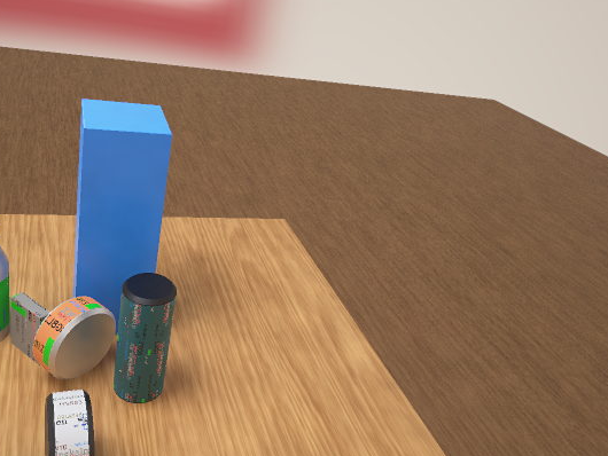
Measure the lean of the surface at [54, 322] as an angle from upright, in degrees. approximately 51°
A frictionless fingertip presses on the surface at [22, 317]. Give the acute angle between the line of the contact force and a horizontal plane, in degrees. approximately 0°
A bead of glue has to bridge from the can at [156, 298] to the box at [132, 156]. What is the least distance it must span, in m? approximately 0.06 m
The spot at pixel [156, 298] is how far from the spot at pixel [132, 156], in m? approximately 0.15 m
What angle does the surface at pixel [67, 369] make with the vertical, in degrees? approximately 0°
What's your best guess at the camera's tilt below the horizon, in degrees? approximately 27°
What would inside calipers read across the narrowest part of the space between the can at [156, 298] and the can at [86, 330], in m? approximately 0.02 m
